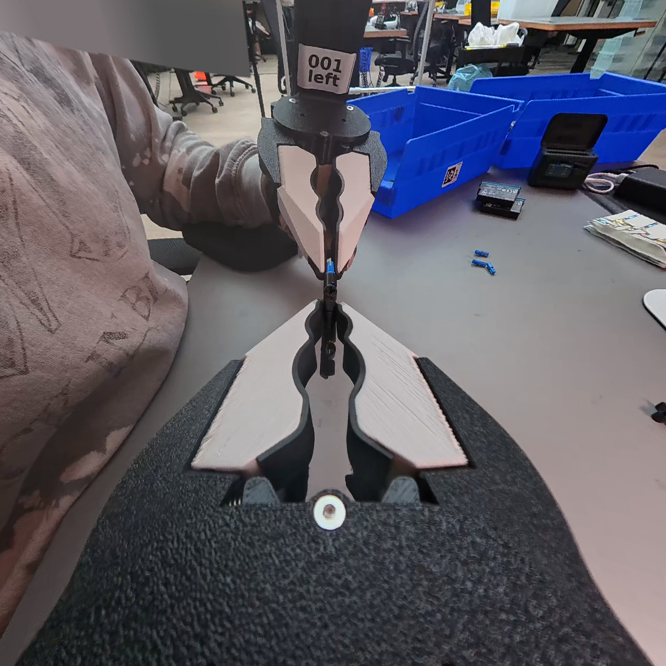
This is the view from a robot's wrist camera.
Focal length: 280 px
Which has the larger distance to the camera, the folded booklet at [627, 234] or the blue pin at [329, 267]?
folded booklet
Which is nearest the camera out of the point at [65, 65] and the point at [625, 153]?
point at [65, 65]
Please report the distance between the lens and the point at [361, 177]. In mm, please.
189
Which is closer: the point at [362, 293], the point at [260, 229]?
point at [362, 293]
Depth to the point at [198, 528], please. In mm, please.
49
